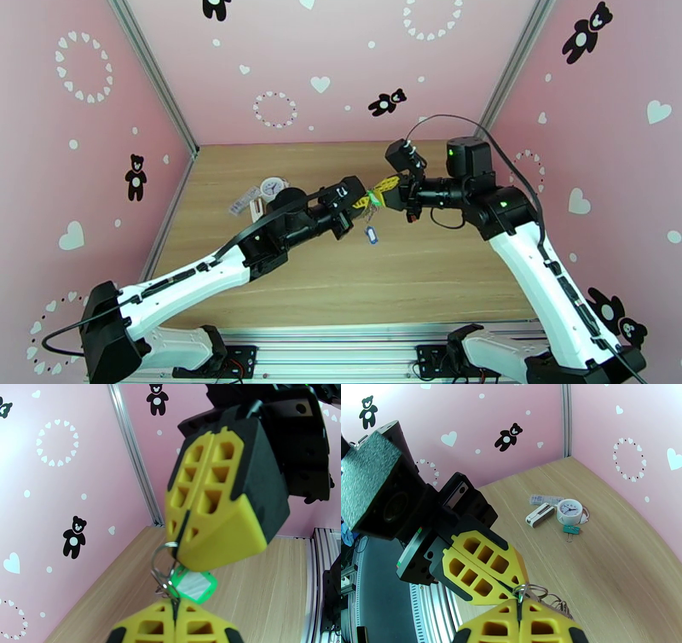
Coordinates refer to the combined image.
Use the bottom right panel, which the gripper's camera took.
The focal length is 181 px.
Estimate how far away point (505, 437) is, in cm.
75.3
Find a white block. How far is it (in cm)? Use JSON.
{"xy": [540, 514], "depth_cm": 59.2}
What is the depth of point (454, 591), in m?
0.110
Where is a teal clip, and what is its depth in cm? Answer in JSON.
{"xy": [571, 529], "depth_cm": 55.0}
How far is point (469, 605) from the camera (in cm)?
43.5
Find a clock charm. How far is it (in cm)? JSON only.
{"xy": [569, 511], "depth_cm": 58.0}
